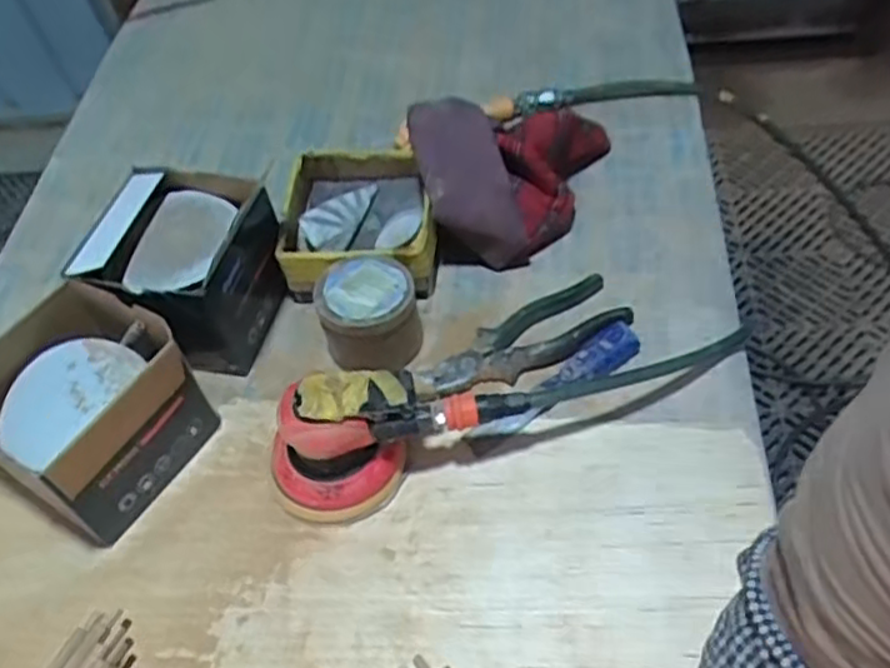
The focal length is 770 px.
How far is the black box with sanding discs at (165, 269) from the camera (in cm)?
69.2
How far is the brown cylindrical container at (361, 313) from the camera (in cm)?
67.1
